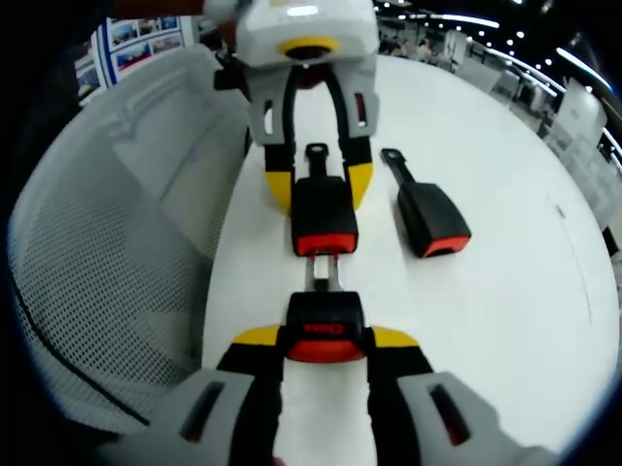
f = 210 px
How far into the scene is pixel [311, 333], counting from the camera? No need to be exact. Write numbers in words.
Eleven centimetres
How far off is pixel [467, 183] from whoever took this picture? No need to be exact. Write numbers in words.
Twenty-one centimetres
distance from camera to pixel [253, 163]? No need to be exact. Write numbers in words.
Twenty-four centimetres
